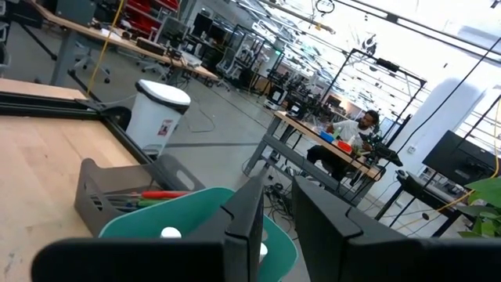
Q1. Should the operator aim the camera further right or left to frame the white cap at (169, 231) in the middle?
[A] left
[B] right
A1. [A]

Q2. Suppose the white cap at (169, 231) and a cup placed at the exact middle of the image trade positions. Which way does the white cap at (169, 231) travel, left or right?
[A] right
[B] left
A2. [A]

